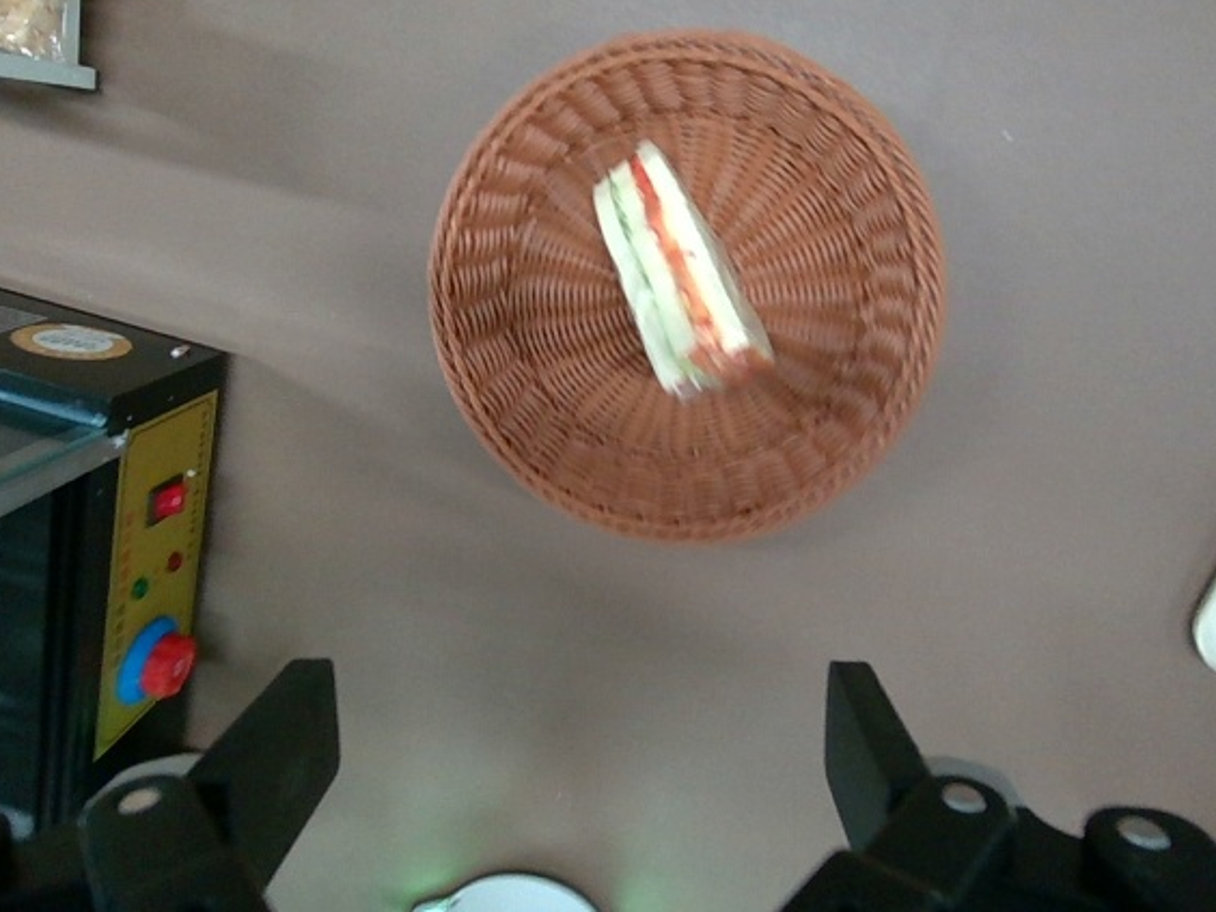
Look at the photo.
Would you mind estimating how wide the basket @ (816, 438) is? A rough figure will do. Answer: That'd be about 291 mm.
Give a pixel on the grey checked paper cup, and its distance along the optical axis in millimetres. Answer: I can't answer that: there isn't a grey checked paper cup in the photo.
is the sandwich thinner than 27 mm across
Answer yes or no. Answer: no
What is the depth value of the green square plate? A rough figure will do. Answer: I can't answer that: there isn't a green square plate in the photo.
